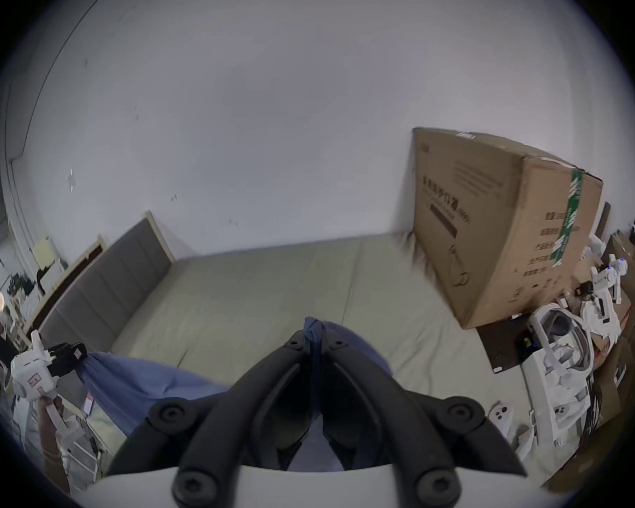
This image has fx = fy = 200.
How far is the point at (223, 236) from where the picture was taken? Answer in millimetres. 1063 mm.
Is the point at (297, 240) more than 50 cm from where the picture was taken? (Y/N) Y.
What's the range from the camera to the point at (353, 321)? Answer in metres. 0.599 m.
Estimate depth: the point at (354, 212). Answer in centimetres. 93.3 cm.
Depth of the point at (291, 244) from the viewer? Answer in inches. 40.9 in.
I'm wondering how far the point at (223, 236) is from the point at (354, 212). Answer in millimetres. 732 mm.
